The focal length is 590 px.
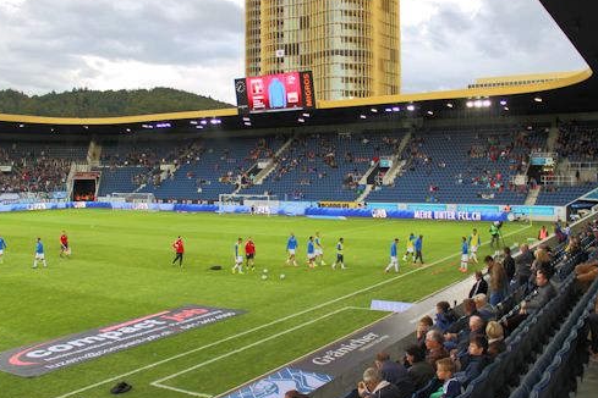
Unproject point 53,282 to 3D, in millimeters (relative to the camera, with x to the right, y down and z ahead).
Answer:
(-9747, 3318, 23595)

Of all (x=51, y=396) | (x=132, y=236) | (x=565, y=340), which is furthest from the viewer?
(x=132, y=236)

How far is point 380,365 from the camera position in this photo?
7595 mm

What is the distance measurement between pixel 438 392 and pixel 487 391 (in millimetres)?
562

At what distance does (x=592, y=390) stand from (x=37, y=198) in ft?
239

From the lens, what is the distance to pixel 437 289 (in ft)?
70.0

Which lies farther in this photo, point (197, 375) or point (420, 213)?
point (420, 213)

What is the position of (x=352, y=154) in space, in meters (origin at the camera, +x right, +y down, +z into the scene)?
(6.00, -4.97, 65.31)

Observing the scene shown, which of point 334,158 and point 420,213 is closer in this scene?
point 420,213

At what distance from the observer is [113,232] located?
4174cm

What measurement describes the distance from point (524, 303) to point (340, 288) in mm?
11694

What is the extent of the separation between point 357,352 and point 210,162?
62.1 m

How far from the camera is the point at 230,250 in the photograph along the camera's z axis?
32137mm

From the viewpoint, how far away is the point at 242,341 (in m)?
15.4

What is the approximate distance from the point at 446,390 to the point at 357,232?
34056 millimetres

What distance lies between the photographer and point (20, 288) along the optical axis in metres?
22.4

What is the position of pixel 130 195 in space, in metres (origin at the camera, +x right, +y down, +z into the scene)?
(-20.46, -0.38, 71.76)

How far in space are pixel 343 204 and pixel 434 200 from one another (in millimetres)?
8777

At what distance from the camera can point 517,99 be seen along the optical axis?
4926cm

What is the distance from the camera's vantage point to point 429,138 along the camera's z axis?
62670 millimetres

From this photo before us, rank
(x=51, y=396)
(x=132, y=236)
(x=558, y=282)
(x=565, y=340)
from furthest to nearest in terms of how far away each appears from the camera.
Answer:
(x=132, y=236) → (x=558, y=282) → (x=51, y=396) → (x=565, y=340)

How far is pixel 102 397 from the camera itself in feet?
38.2

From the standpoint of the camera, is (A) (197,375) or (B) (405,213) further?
(B) (405,213)
